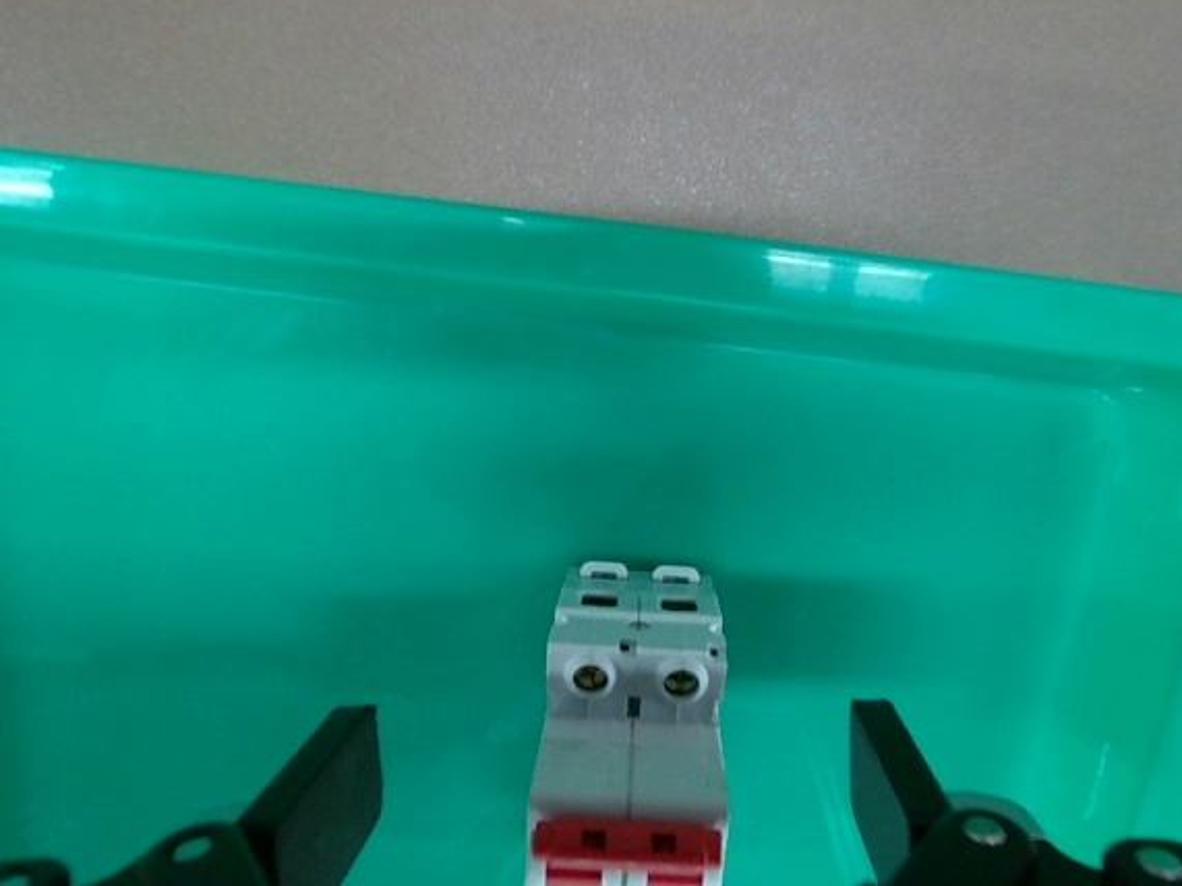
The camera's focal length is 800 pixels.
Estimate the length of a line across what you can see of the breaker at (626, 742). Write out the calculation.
Real size ≈ 3.4 cm
Endpoints: (543, 738), (720, 747)
Size in the image = √((720 − 543)² + (747 − 738)²) = 177 px
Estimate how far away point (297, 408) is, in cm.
18.6
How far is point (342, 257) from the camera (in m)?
0.15
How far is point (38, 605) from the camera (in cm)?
19.7
